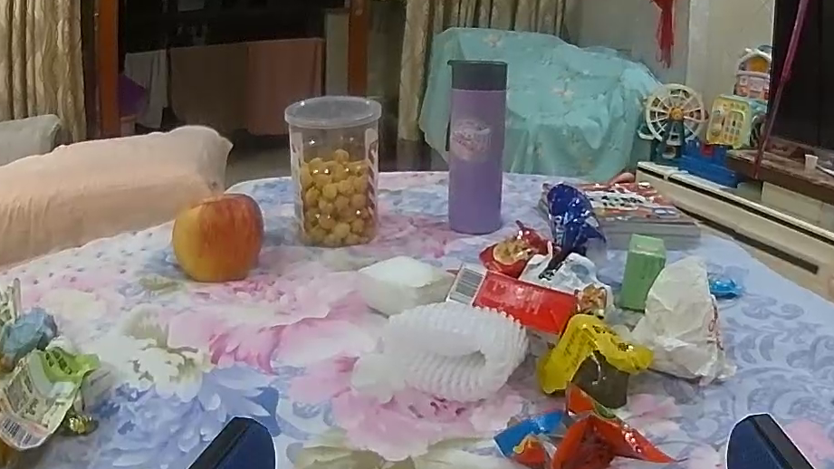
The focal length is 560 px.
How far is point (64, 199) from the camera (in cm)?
124.7
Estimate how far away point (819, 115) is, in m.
1.528
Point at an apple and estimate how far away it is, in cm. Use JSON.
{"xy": [217, 237], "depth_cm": 44.8}
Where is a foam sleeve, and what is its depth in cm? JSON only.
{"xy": [446, 349], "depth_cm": 31.4}
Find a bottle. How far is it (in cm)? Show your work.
Location: (476, 145)
Edges: (447, 146), (503, 149)
Span in the image = sqrt((503 - 447)^2 + (149 - 146)^2) = 56 px
Physical span ≈ 6.2 cm
Distance from the camera = focal length * physical span / span in the image = 560 * 6.2 / 56 = 62.0 cm
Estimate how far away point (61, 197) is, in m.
1.244
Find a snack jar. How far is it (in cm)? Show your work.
Location: (331, 170)
Edges: (292, 171), (378, 171)
Span in the image = 378 - 292 = 86 px
Physical span ≈ 9.0 cm
Distance from the camera = focal length * physical span / span in the image = 560 * 9.0 / 86 = 58.6 cm
